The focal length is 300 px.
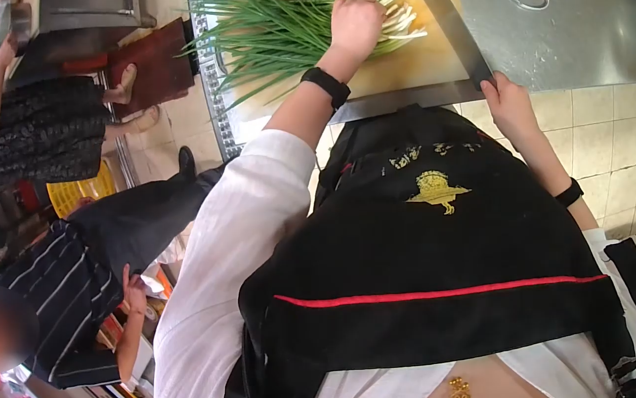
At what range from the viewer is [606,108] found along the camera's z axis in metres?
0.865

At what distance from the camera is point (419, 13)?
1.335ft

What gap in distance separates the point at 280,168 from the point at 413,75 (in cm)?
29.0

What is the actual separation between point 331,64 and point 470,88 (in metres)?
0.265

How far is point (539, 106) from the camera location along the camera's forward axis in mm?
995

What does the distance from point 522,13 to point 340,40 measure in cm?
33.8

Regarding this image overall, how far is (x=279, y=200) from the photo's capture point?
30.7cm

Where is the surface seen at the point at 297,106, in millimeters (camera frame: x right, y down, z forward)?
(-28, -114, 365)

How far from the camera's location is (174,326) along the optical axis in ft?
0.609

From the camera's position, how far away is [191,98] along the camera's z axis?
1414 millimetres

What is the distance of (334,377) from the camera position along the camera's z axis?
0.143 m

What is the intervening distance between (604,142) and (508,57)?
1155 millimetres

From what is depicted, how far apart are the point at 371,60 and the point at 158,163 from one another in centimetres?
146.3

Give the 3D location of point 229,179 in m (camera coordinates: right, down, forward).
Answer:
(-0.096, -0.019, 0.315)

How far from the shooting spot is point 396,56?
0.452 m

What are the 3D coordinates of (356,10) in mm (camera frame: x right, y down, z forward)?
(45, -256, 353)

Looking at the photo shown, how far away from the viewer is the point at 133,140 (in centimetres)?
154.2
